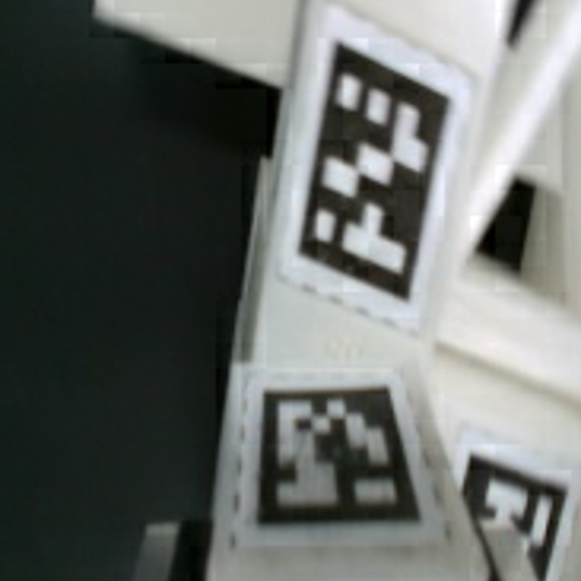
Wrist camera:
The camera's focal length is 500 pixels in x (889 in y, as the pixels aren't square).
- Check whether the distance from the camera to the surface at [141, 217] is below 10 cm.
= No.
